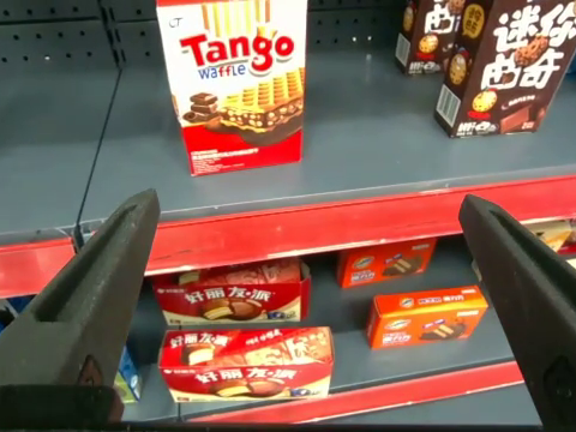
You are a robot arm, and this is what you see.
What's the camera's distance to the wafer box at (243, 83)?
[A] 42.2 centimetres
[B] 28.0 centimetres
[C] 63.6 centimetres
[D] 95.9 centimetres

[B]

What's the camera's distance to point (263, 273)?
[A] 60.1 centimetres
[B] 89.7 centimetres

[A]

What's the camera's distance to point (137, 36)?
[A] 31.6 centimetres
[B] 65.4 centimetres
[C] 45.5 centimetres

[C]

What's the camera's distance to point (132, 88)?
[A] 22.7 centimetres
[B] 11.7 centimetres
[C] 44.0 centimetres
[D] 6.0 centimetres

[C]

What's the camera's distance to point (317, 61)?
[A] 91.5 centimetres
[B] 173.1 centimetres
[C] 48.4 centimetres

[C]

What's the camera's distance to point (127, 93)?
[A] 22.4 centimetres
[B] 43.1 centimetres

[B]

